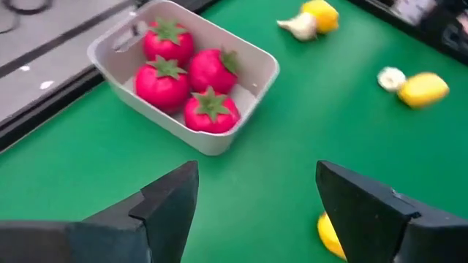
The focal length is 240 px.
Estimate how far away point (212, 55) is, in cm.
30.4
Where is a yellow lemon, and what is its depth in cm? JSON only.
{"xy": [425, 88], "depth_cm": 37.2}
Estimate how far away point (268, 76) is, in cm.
31.1
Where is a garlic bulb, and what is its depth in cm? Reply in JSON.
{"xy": [301, 25], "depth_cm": 41.5}
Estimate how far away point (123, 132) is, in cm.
31.5
